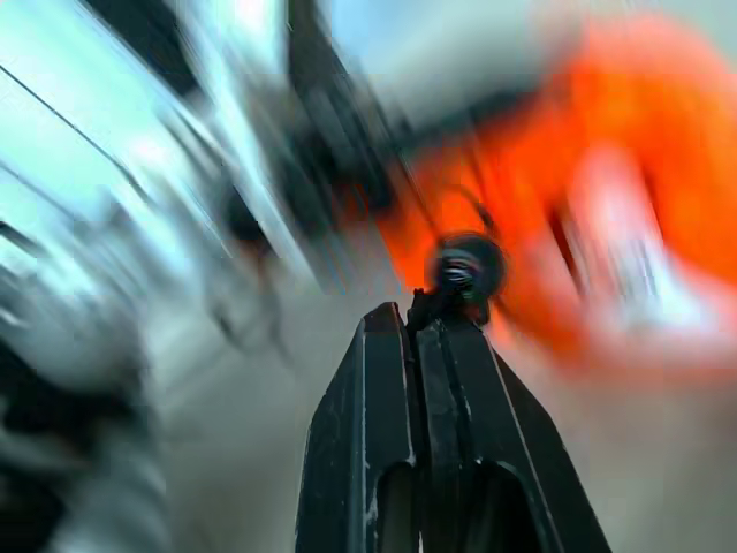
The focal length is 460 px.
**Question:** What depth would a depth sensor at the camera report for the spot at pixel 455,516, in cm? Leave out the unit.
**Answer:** 6.1

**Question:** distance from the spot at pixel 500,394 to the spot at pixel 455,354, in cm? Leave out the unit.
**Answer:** 0.9

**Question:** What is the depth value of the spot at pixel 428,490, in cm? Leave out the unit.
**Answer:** 6.0

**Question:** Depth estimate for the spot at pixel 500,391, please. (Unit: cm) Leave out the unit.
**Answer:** 6.5

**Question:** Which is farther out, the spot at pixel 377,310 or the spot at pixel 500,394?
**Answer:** spot at pixel 377,310

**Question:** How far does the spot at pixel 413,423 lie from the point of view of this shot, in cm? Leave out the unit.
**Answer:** 6.2

